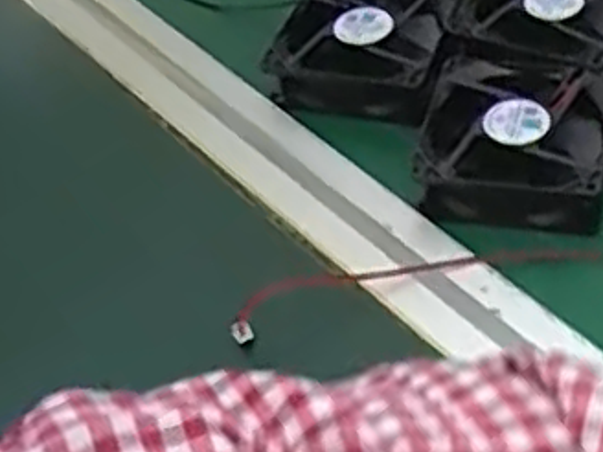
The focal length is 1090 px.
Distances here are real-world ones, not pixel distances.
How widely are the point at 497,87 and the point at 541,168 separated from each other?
5.1 centimetres

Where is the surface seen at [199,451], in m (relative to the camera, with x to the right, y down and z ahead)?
(-0.020, 0.045, 0.226)

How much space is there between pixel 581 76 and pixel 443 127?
67mm

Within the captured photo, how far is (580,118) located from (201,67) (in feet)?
1.132

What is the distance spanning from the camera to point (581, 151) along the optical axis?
45.1 cm

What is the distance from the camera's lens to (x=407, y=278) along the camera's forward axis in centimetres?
44.0

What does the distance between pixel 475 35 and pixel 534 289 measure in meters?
0.138

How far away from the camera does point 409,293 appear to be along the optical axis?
0.443 meters

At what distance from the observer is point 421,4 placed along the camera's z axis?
53.2cm

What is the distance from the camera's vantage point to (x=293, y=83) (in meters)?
0.525

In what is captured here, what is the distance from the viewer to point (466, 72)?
493mm

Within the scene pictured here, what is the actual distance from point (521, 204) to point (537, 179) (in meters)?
0.013

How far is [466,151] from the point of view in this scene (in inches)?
18.02

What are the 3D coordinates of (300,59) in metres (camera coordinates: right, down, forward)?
(0.000, -0.080, 0.526)

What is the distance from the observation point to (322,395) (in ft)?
0.823

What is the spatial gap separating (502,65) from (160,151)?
21.51 inches

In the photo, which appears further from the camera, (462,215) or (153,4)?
(153,4)

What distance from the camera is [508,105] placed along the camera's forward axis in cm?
46.7

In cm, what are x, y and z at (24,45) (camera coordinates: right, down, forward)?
(-23.5, -15.5, 96.1)
